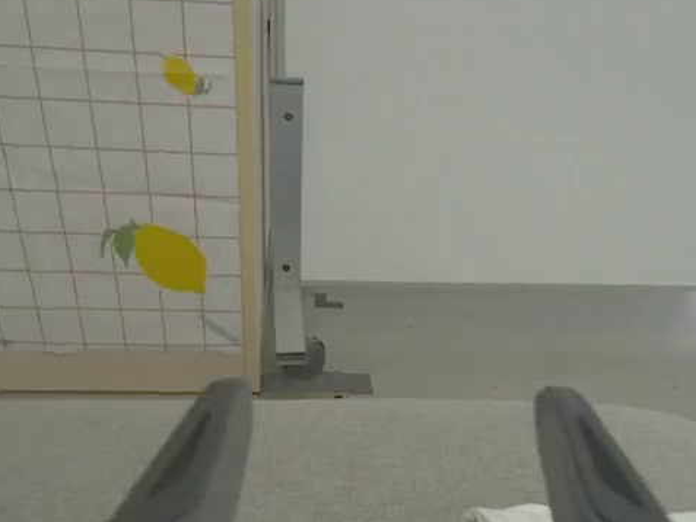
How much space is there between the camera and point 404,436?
0.367 meters

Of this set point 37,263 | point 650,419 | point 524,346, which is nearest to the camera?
point 650,419

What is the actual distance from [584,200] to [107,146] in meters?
0.619

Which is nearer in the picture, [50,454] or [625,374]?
[50,454]

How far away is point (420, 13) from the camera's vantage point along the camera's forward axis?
0.870 metres

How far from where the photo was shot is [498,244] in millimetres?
1014

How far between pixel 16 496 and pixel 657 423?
337 mm

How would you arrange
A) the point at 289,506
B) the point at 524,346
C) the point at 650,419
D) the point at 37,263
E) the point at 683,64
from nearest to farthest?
the point at 289,506, the point at 650,419, the point at 37,263, the point at 683,64, the point at 524,346

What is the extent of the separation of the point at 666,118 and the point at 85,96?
706 mm

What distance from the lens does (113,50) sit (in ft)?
2.332

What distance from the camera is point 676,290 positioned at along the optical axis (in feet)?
3.799

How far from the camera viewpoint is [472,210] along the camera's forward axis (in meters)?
0.988

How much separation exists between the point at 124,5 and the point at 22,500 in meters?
0.525

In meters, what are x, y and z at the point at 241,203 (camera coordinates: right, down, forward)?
(-0.113, -0.061, 0.787)

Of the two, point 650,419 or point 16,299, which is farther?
point 16,299

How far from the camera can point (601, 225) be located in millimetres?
1009

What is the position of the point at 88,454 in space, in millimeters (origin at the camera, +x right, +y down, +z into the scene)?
(-121, 90, 330)

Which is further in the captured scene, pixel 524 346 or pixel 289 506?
pixel 524 346

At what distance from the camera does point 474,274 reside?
103.4cm

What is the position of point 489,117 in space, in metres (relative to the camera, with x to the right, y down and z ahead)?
(0.182, -0.181, 0.932)

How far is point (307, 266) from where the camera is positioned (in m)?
1.015

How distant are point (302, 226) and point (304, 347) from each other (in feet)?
0.593

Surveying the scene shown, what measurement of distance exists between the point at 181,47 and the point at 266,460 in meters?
0.491
